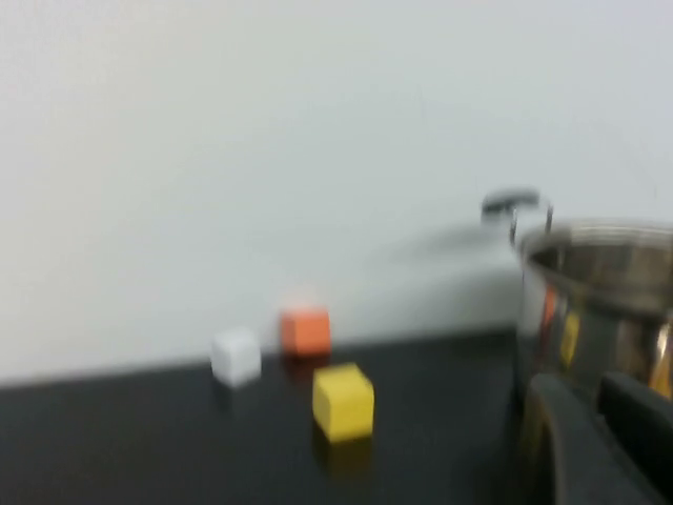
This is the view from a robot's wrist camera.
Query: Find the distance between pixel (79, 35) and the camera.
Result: Roughly 49.0 cm
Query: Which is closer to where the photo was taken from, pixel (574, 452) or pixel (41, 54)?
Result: Pixel (574, 452)
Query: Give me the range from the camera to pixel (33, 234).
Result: Roughly 52.9 cm
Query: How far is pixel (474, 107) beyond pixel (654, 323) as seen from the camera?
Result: Roughly 19.2 cm
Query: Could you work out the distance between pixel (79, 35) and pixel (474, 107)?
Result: Roughly 34.5 cm
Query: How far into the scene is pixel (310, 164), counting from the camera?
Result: Roughly 57.2 cm
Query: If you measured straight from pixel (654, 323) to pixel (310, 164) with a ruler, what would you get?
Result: Roughly 30.6 cm
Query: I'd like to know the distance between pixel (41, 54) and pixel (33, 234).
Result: Roughly 14.4 cm
